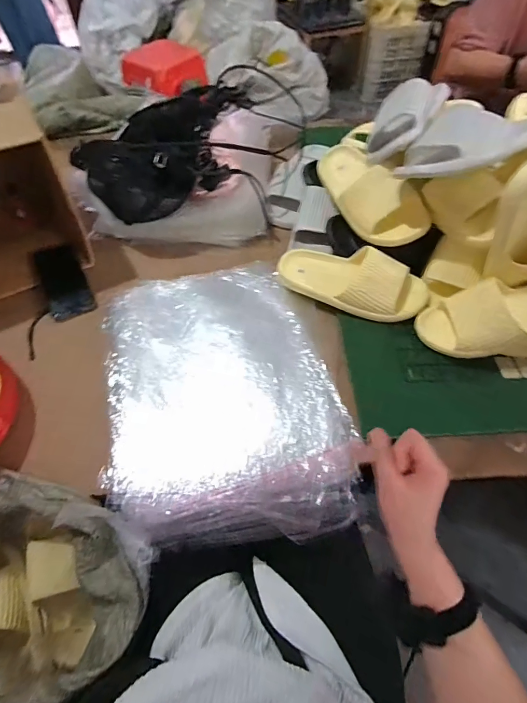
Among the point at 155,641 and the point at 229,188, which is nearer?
the point at 155,641

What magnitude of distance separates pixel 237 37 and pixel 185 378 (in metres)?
2.309

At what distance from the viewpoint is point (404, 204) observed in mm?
630

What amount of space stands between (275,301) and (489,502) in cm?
103.7

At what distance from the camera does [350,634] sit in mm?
496

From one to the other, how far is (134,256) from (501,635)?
1438 mm

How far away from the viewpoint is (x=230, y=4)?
2.182 metres

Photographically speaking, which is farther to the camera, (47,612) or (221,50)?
(221,50)

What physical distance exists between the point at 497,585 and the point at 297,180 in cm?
127.3

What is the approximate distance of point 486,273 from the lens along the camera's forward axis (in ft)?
1.973

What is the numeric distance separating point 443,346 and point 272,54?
2.350 metres

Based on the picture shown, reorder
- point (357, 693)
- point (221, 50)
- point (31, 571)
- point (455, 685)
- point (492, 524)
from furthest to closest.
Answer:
point (221, 50) > point (492, 524) > point (31, 571) > point (357, 693) > point (455, 685)

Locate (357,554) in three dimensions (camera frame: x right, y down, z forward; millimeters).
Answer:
(133, 288, 537)

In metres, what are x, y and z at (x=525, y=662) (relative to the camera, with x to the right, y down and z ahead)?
(0.723, 0.858, 1.044)

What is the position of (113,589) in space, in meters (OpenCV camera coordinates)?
(-0.193, 0.306, 0.486)

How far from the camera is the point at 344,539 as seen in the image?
55.2 cm

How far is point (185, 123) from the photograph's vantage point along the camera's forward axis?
33.72 inches

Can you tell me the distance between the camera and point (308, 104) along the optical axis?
243.3cm

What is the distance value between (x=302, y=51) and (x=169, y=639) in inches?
110.50

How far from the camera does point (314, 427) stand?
535mm

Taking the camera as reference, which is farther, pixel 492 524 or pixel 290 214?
pixel 492 524

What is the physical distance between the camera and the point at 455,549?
4.086ft

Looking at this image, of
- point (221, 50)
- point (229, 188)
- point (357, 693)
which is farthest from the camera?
point (221, 50)
